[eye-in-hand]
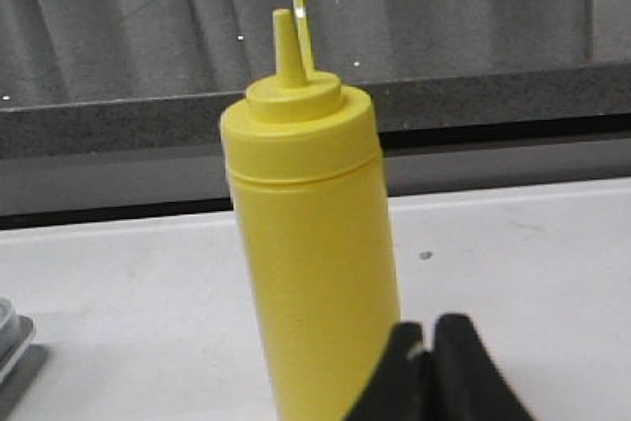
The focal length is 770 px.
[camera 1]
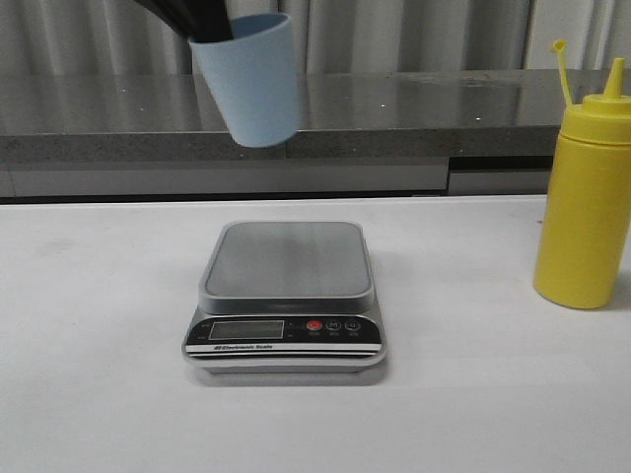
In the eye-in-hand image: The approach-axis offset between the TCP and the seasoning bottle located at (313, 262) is 17 centimeters.
